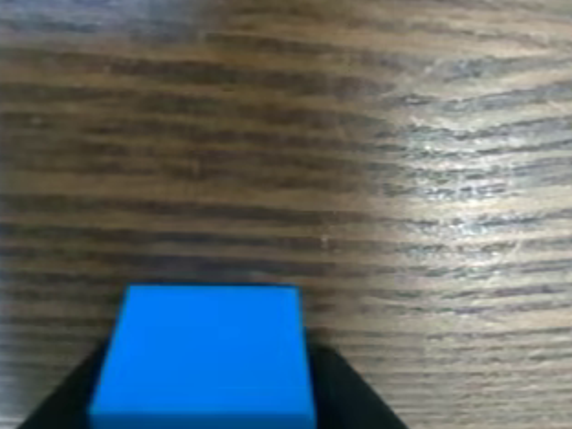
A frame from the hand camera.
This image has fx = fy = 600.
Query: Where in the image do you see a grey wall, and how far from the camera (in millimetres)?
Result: I can't answer that: there isn't a grey wall in the photo.
Query: Where in the image do you see a blue cube, and how far from the camera (in millimetres)?
Result: (x=202, y=389), 71mm
Query: What's the camera's distance to the point at (x=143, y=351) (millimetres)? No need to be exact.
Result: 76mm
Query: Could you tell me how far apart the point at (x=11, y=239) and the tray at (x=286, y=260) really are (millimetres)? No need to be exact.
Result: The camera can't see the tray from here.
Query: Depth estimate for the point at (x=83, y=371), please. Give it in millimetres. No need to be exact.
Result: 77mm
